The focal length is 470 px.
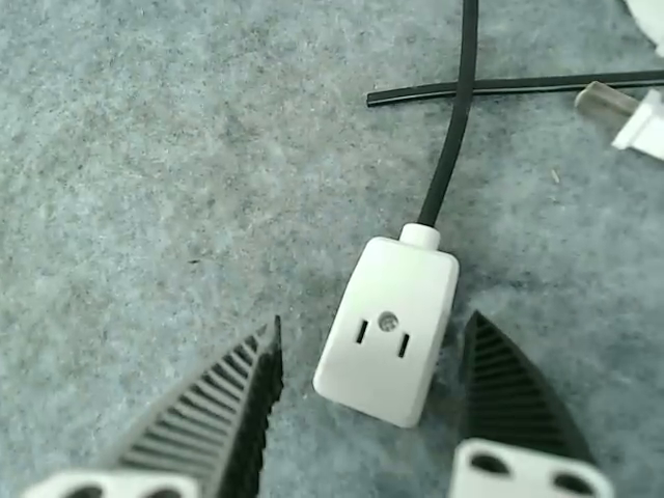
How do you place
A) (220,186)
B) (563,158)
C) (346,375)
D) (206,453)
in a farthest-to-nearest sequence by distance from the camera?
(220,186) → (563,158) → (346,375) → (206,453)

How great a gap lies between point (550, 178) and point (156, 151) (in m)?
0.14

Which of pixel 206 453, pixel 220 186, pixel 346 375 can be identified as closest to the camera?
pixel 206 453

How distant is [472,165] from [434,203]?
0.070 feet

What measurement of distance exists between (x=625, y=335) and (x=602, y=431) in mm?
27

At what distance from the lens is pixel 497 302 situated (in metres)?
0.14

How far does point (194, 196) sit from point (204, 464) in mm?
111

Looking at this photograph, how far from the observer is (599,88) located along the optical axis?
0.15 meters

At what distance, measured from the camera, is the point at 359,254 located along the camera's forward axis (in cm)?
15.4

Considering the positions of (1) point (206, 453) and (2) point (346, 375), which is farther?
(2) point (346, 375)

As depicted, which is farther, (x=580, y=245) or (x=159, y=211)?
(x=159, y=211)

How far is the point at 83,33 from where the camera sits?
0.666ft

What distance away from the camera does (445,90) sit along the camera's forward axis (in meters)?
0.16

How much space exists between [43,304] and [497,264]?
0.528 ft

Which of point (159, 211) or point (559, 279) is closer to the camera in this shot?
point (559, 279)

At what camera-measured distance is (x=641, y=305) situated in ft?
0.44

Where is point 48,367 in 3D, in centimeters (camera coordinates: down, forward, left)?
(4.2, 16.7, 10.0)

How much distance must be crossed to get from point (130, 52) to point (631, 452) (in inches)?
8.84

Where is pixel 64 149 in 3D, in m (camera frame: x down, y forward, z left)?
(-0.040, 0.189, 0.106)

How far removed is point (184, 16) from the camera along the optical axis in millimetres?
194

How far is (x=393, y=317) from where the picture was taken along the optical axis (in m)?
0.13

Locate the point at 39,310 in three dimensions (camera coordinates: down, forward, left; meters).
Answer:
(0.022, 0.173, 0.107)

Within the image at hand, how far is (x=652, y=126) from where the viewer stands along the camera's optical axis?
138mm
